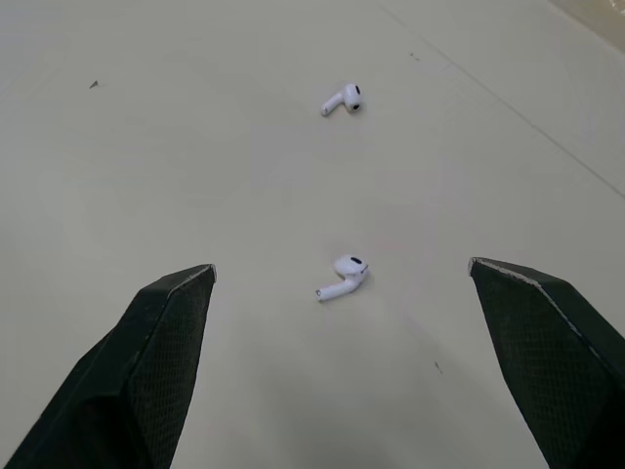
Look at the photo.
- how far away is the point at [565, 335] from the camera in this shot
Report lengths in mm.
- about 65 mm
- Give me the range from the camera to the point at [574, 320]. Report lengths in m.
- about 0.064 m
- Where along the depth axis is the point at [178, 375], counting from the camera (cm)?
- about 7.5 cm
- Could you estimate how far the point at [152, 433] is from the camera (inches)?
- about 2.5 in
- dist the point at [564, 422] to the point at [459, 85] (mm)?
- about 257 mm
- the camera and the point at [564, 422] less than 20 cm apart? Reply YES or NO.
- YES
